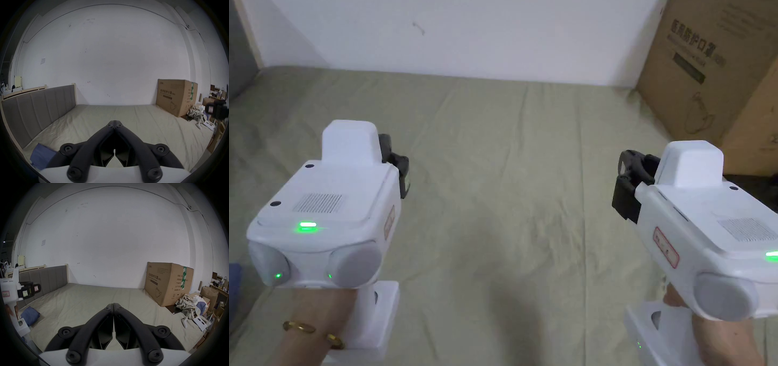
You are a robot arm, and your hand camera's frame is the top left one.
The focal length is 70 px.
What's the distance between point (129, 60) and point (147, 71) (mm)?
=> Around 369 mm.
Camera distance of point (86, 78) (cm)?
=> 105.2 cm or so.
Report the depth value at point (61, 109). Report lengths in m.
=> Point (61, 109) sits about 0.640 m away.
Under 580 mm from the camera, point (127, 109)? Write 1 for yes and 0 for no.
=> 0
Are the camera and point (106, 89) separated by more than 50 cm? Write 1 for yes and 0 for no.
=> 1
